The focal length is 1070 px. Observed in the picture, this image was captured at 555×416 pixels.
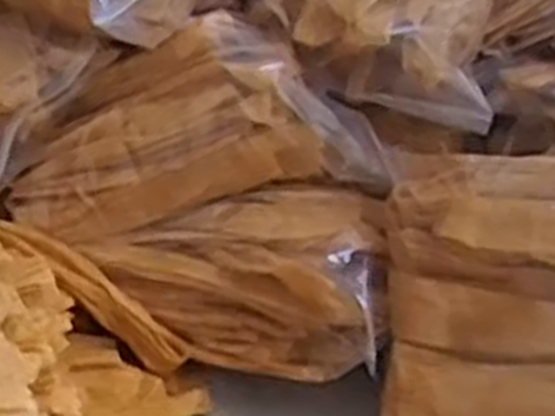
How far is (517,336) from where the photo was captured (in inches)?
40.49

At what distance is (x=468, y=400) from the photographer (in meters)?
1.048

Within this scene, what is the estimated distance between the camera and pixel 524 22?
132.7cm

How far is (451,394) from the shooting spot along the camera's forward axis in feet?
3.456

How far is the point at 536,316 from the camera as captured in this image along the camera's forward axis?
3.353ft

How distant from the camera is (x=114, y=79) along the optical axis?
125.8 cm

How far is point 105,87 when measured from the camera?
126.6 centimetres

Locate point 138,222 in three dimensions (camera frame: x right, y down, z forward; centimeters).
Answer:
(-16.4, 1.6, 124.8)

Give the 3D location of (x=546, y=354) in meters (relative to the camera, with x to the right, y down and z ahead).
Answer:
(0.241, 0.130, 1.007)

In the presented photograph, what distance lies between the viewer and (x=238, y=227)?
1.186 metres

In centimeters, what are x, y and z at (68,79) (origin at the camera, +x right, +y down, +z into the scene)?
(-24.7, -15.1, 123.4)

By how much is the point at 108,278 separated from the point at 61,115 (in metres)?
0.234

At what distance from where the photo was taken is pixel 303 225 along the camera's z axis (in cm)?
118.8

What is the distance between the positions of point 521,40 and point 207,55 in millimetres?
393

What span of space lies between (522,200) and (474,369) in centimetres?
17.3
